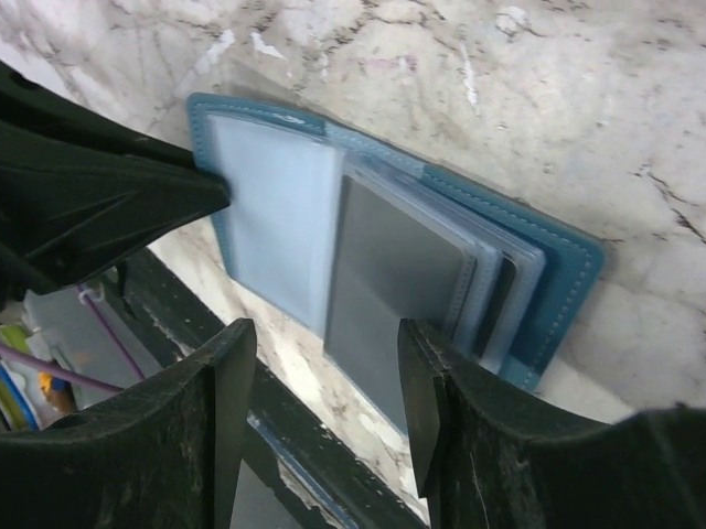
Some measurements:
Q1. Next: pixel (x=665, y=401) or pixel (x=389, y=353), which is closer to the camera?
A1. pixel (x=665, y=401)

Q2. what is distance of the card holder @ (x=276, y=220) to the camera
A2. about 19.8 cm

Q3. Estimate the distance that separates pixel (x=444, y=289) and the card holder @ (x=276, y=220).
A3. about 8.4 cm

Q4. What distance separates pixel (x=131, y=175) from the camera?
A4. about 17.6 cm

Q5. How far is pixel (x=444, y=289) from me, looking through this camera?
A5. about 14.4 cm

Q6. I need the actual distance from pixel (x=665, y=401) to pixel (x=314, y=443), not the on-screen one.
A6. about 19.9 cm

